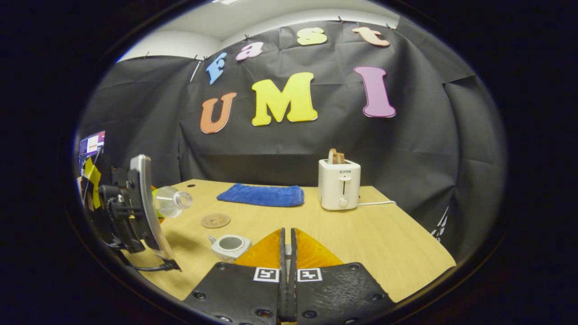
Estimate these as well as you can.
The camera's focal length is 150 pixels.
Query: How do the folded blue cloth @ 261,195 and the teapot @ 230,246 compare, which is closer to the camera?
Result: The teapot.
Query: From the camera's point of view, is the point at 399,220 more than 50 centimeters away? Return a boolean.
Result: False
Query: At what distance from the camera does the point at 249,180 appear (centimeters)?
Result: Roughly 79 centimeters.
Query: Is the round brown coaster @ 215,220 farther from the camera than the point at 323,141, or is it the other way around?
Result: The point at 323,141.
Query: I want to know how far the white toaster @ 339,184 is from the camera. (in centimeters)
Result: Roughly 41 centimeters.
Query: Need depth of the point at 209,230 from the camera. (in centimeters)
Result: Roughly 30 centimeters.
